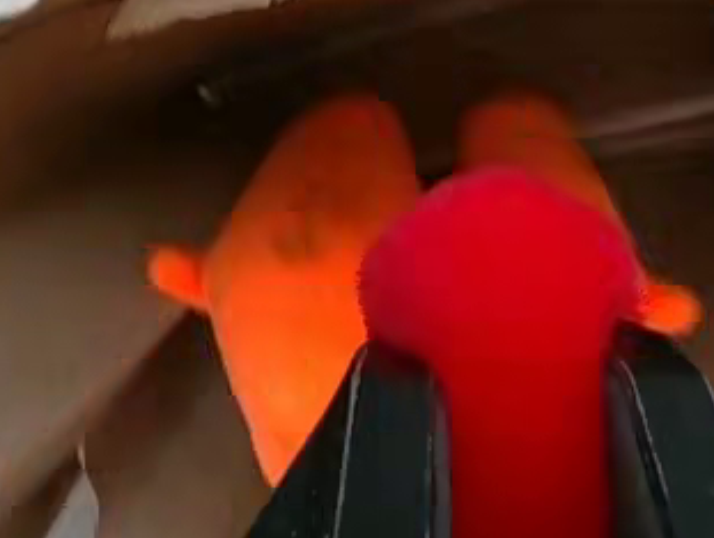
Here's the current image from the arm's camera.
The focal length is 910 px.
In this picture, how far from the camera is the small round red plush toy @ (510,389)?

about 3.1 inches

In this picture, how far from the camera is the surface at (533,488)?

about 2.9 inches

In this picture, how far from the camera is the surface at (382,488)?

about 2.6 inches

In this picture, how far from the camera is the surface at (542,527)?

about 2.9 inches

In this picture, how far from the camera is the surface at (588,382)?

about 3.1 inches

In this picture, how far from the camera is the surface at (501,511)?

about 2.9 inches

